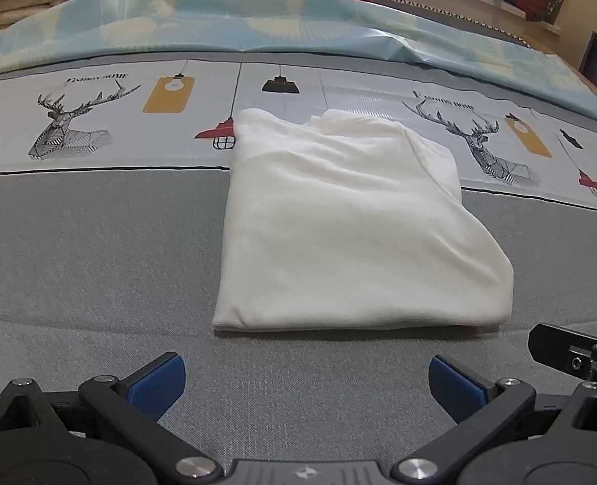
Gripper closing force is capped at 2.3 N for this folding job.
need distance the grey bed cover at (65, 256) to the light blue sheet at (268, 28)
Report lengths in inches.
Just about 24.3in.
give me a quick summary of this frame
A folded white garment lies on a grey fabric surface in front of two black gripper jaws with blue pads, with a deer-print band and light blue patterned fabric behind it.
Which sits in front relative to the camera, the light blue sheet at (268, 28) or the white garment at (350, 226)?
It's the white garment.
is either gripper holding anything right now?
No, nothing is held
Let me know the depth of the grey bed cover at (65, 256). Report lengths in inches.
It's roughly 12.0in from the lens.
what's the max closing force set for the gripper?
2.3 N
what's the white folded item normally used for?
Wearing as clothing
